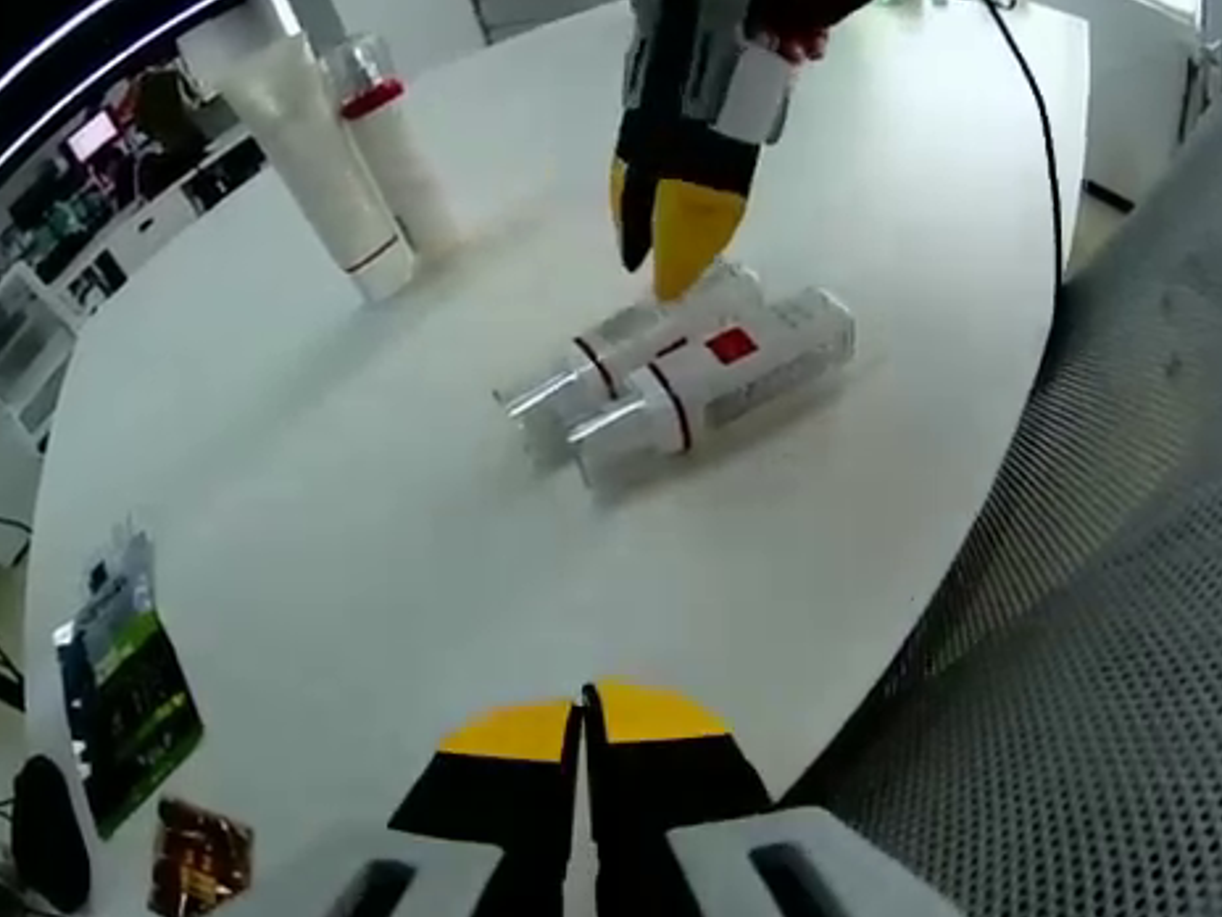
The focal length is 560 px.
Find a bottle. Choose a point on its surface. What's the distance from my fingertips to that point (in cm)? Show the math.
Where the fingertips would meet: at (554, 648), depth ≈ 12.4 cm
Bottle: at (780, 346), depth ≈ 19.0 cm
Ahead = object depth − fingertip depth = 19.0 − 12.4 = 6.6 cm
Right of the fingertips ≈ 8.1 cm
Down from the fingertips ≈ -8.2 cm
Straight-line distance = √(ahead² + right² + down²) = √(6.6² + 8.1² + (-8.2)²) = 13.3 cm
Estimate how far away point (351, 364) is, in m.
0.313
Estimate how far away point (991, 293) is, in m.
0.211
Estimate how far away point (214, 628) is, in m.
0.215
